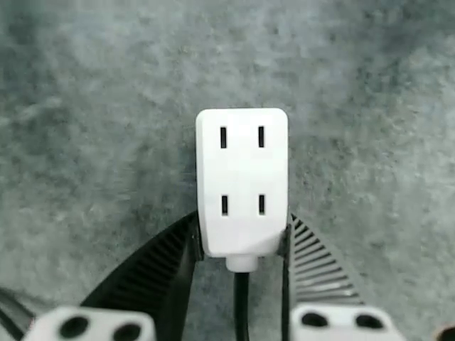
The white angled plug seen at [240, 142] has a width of 3 cm.
